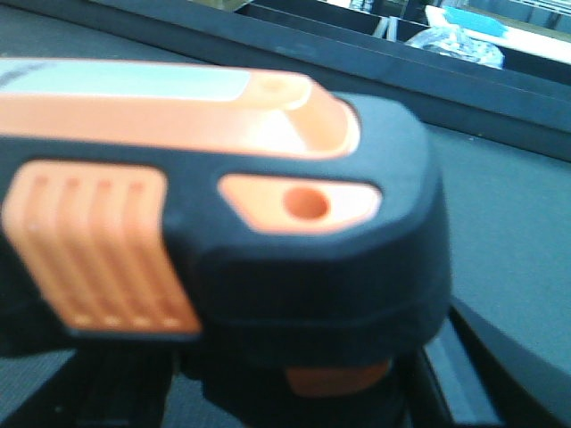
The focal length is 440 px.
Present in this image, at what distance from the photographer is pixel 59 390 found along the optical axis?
7.8 centimetres

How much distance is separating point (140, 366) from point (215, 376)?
15 millimetres

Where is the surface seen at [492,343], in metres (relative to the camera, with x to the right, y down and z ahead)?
(0.035, 0.024, 0.076)

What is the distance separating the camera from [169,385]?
0.310 ft

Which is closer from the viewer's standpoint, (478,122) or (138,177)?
(138,177)

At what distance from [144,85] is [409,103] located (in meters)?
0.62

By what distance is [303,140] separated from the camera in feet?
0.21

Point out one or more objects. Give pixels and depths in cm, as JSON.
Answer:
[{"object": "scanner gun", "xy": [224, 197], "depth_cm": 5.6}]

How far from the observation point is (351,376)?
82mm

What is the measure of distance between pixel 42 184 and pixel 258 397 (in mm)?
59

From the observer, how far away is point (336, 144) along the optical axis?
64 millimetres

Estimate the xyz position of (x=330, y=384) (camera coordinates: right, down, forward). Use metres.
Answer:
(0.008, 0.034, 0.083)

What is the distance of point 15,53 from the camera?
1.820ft

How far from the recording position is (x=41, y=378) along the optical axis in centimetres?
23.0

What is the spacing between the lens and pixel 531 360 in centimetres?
7.4

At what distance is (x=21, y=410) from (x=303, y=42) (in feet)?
2.06

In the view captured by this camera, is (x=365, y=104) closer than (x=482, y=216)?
Yes

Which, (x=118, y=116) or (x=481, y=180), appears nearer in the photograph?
(x=118, y=116)
